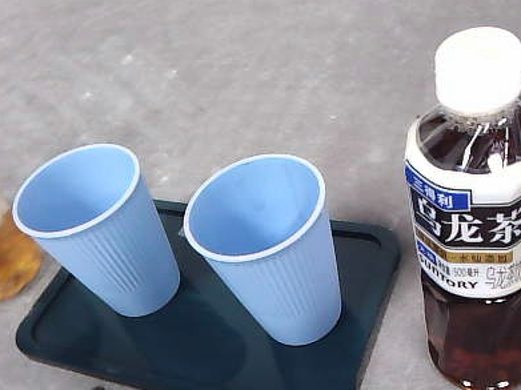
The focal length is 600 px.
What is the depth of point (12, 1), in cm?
88.2
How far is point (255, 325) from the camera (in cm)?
41.5
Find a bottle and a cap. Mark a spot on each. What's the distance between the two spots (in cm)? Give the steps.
Bottle: pixel (480, 156), depth ≈ 22.7 cm
Cap: pixel (480, 59), depth ≈ 21.4 cm
Difference in the image plane ≈ 3.2 cm
Depth difference = 22.7 − 21.4 = 1.3 cm
Straight-line distance = √(difference in the image plane² + depth difference²) = √(3.2² + 1.3²) = 3.5 cm
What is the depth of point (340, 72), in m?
0.59
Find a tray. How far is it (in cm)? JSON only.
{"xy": [201, 352], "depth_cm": 41.1}
